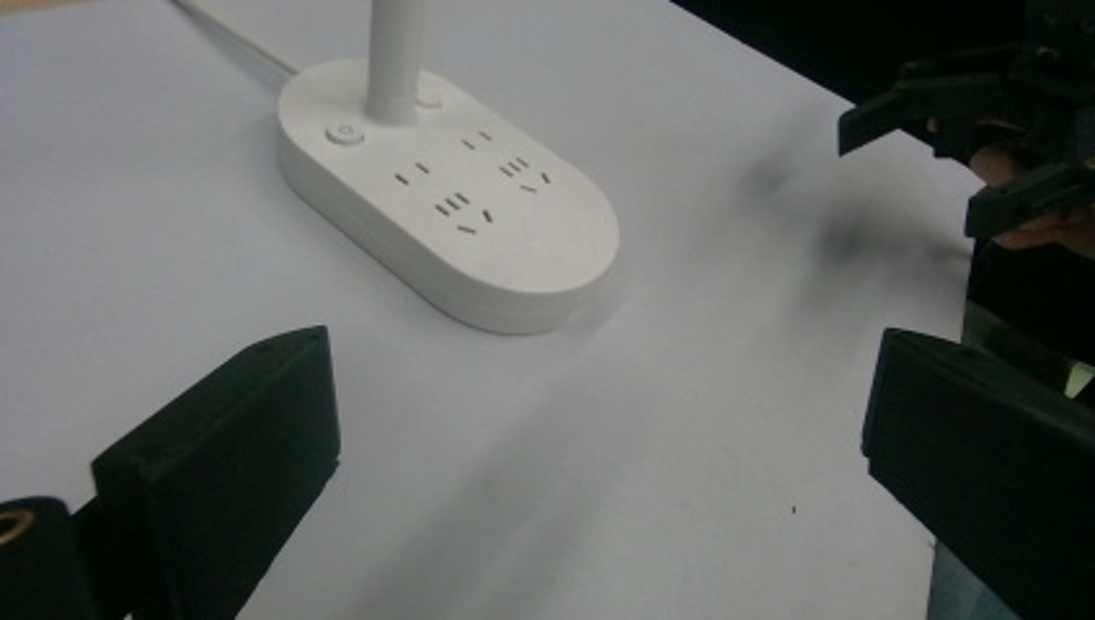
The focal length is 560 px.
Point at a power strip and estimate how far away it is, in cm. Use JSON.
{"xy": [460, 202], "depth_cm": 24.3}
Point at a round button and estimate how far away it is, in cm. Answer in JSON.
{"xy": [344, 130], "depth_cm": 24.8}
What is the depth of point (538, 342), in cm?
24.6
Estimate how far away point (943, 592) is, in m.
0.222
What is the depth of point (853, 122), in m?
0.315
